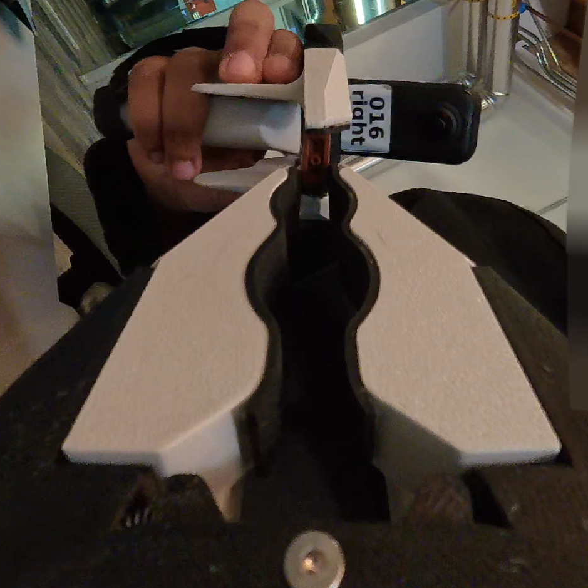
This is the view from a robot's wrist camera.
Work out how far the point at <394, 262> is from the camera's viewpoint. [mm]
Close to 96 mm.
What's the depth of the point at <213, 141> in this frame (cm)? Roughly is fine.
Approximately 23 cm.
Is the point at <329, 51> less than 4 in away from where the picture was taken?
no
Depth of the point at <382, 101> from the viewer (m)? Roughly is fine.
Somewhere near 0.27 m.
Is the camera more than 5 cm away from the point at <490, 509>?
yes
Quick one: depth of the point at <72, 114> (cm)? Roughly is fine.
Its depth is about 313 cm.
